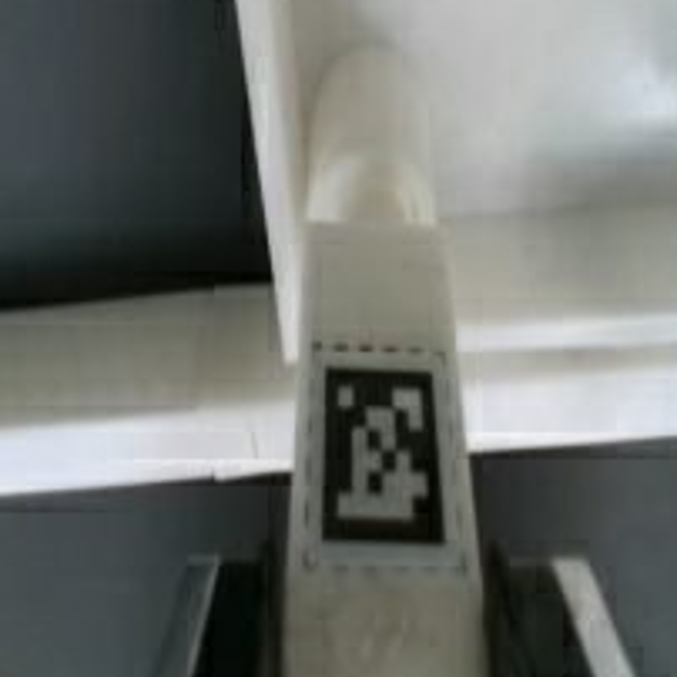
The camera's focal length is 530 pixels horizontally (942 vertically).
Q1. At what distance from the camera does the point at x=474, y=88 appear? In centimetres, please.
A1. around 14.7 cm

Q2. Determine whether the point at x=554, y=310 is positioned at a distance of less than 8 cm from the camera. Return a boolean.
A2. false

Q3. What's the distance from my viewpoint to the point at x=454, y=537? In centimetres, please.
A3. around 7.6 cm

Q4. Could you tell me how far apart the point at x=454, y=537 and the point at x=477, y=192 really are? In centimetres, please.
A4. around 10.0 cm

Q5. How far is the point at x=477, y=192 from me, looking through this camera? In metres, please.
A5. around 0.163 m

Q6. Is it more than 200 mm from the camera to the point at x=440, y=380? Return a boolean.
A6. false

